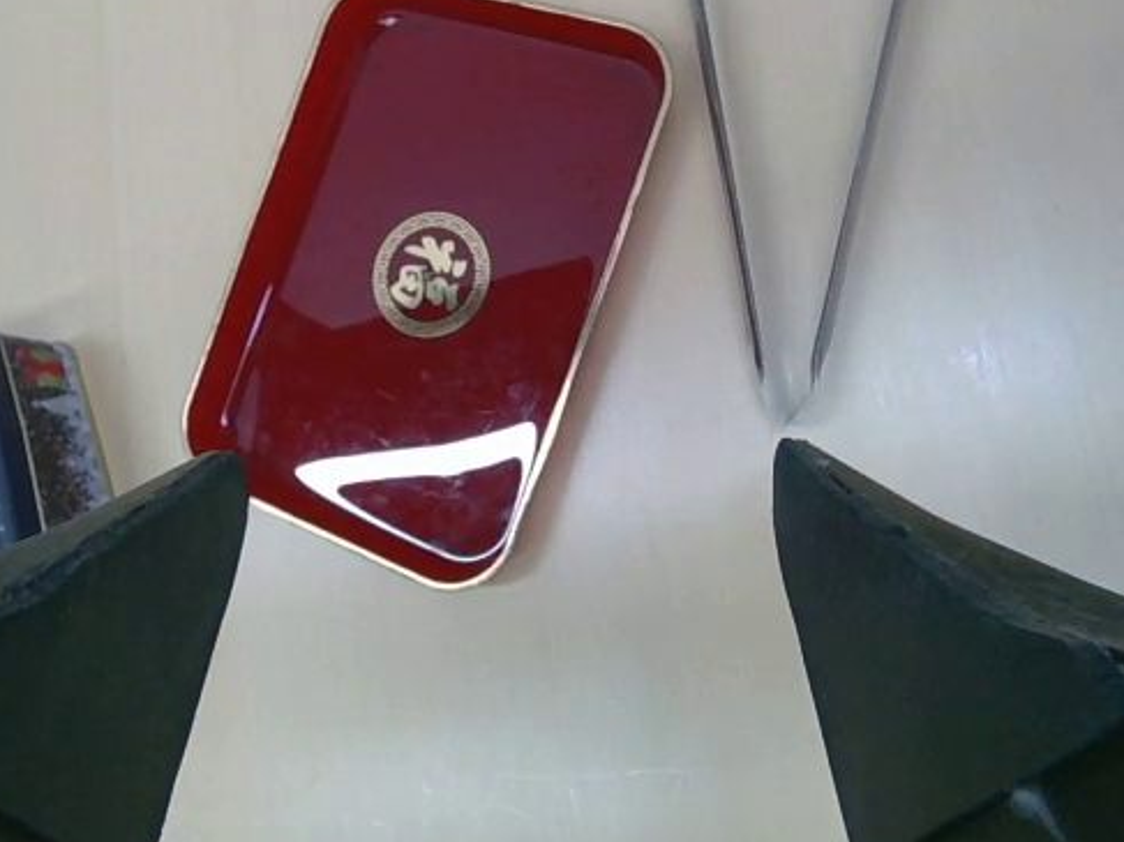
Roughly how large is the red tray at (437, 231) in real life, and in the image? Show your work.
Real span ~ 24.4 cm
Opposite edges: (327, 537), (519, 5)
Apparent span = sqrt((519 - 327)**2 + (537 - 5)**2) = 566 px
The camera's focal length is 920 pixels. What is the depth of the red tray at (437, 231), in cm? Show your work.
Distance from the camera = focal length * real span / apparent span = 920 * 24.4 / 566 = 39.7 cm
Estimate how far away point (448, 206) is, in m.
0.398
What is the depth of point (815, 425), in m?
0.341
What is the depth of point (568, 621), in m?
0.361
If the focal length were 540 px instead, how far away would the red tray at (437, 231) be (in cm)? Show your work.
Distance from the camera = focal length * real span / apparent span = 540 * 24.4 / 566 = 23.3 cm
